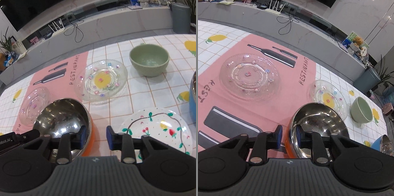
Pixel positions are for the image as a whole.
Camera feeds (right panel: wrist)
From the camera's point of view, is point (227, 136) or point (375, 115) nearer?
point (227, 136)

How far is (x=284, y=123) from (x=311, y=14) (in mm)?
1545

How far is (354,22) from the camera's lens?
1.13 metres

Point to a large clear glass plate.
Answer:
(250, 76)

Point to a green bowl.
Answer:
[362,110]

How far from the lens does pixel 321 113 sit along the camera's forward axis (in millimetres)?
224

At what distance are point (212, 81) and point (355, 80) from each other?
1756 millimetres

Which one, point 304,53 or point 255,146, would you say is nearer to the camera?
point 255,146

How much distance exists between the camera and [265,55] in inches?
13.12

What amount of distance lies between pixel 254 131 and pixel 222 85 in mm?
125

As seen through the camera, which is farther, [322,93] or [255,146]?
[322,93]

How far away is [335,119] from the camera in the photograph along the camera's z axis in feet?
0.73

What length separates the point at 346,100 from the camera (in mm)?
403

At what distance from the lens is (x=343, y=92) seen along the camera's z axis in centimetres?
42.3

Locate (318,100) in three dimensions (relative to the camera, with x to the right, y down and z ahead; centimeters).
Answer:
(6.6, 0.7, 32.6)

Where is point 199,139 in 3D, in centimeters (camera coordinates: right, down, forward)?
(-16.8, 7.2, 13.1)

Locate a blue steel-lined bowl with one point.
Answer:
[384,144]

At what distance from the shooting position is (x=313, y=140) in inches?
3.46

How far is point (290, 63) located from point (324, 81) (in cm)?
13.7

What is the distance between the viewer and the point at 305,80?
1.135 ft
